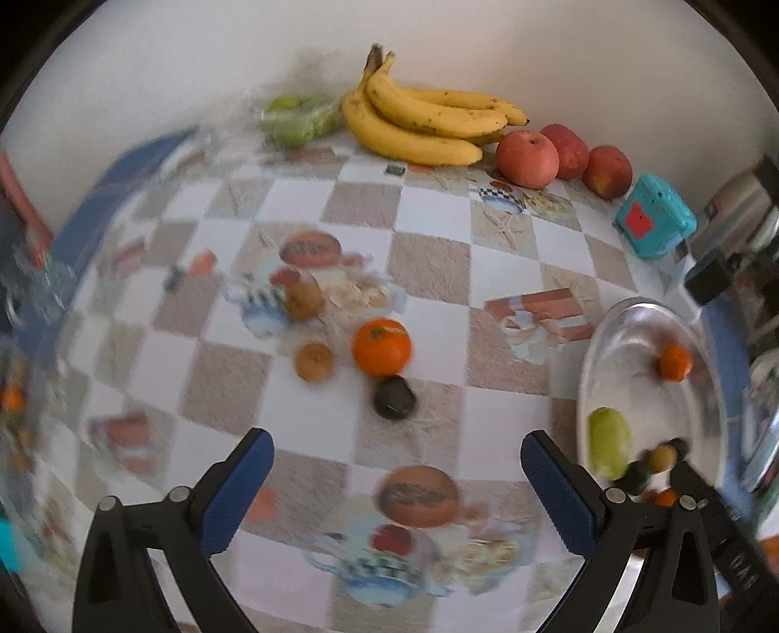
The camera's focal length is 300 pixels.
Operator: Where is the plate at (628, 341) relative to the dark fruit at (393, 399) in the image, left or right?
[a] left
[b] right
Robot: b
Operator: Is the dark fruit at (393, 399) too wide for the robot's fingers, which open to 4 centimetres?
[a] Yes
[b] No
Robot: b
